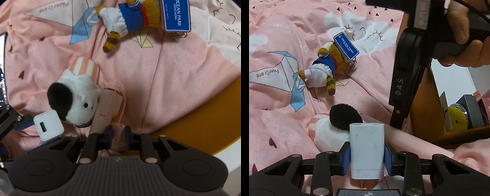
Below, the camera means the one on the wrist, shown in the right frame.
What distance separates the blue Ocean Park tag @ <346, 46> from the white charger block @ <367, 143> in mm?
226
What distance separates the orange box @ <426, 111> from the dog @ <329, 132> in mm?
148
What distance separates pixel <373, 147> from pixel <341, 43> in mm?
229
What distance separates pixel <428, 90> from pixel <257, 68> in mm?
255
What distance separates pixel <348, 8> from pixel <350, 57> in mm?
239
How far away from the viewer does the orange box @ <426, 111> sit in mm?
234
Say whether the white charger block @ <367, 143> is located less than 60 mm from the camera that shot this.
no
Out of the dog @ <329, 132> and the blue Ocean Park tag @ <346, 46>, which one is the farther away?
blue Ocean Park tag
